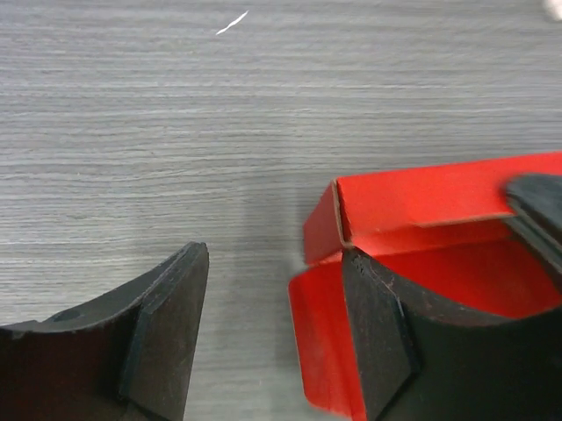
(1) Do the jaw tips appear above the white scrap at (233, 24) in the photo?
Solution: No.
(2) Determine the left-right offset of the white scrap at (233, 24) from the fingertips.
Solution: Left by 27 millimeters.
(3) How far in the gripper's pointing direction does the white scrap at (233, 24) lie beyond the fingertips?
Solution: About 152 millimeters.
